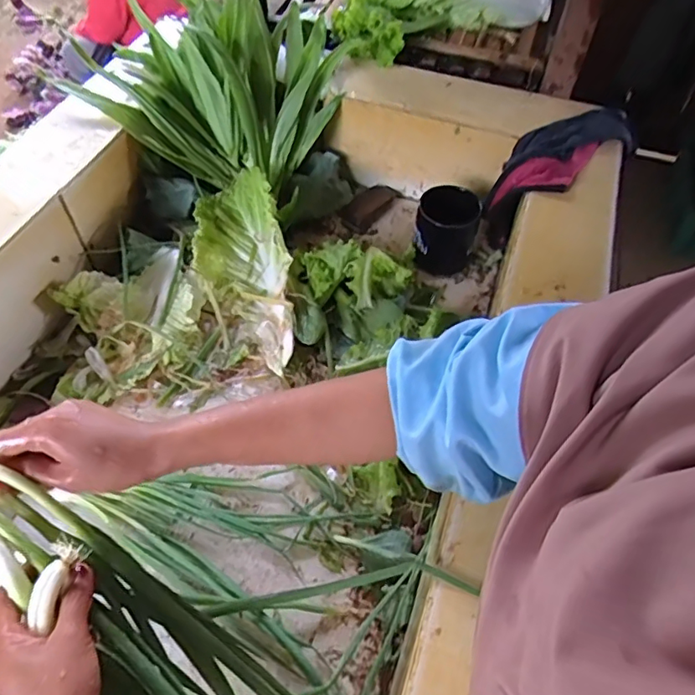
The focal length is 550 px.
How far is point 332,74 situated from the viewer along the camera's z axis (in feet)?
2.352

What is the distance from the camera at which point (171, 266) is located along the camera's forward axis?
700 millimetres

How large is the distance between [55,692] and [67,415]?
0.171 metres

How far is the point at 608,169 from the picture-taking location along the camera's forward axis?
2.149 feet

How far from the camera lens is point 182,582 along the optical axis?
0.513 meters

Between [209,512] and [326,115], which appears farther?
[326,115]

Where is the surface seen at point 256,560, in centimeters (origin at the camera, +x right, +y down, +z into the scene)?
(-8.7, 20.4, 52.6)

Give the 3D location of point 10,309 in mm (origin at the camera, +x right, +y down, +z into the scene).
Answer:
(-369, -42, 600)

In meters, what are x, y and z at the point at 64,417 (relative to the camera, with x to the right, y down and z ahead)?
(-0.200, 0.050, 0.388)

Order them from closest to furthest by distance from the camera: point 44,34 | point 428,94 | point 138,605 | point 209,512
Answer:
point 138,605 → point 209,512 → point 428,94 → point 44,34

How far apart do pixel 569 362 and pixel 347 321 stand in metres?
0.421

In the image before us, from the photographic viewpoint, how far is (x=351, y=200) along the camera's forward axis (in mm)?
808

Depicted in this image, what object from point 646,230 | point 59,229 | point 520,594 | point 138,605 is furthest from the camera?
point 646,230

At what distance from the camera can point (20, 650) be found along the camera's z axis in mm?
336

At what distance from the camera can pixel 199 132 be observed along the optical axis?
0.727 metres

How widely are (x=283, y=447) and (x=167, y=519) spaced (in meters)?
0.209

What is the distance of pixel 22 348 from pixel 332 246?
15.16 inches

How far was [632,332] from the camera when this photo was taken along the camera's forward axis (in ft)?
0.873

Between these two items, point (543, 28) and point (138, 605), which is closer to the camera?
point (138, 605)

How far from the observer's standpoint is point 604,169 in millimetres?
653

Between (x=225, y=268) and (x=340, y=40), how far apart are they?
359 millimetres

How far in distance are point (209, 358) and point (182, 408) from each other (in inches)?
2.76

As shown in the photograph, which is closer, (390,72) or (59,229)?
(59,229)
